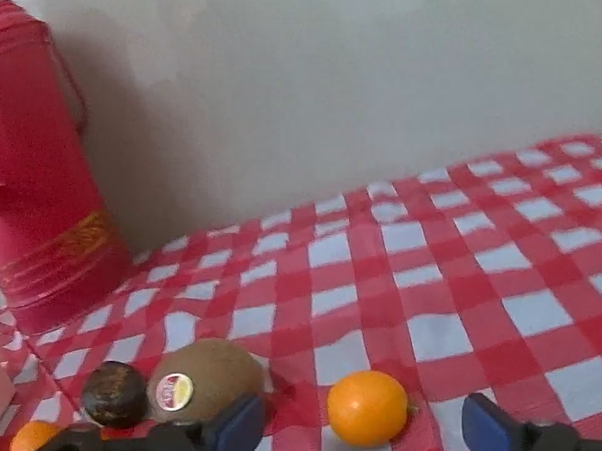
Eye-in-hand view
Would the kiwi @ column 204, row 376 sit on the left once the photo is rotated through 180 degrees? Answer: no
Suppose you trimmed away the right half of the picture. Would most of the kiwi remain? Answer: yes
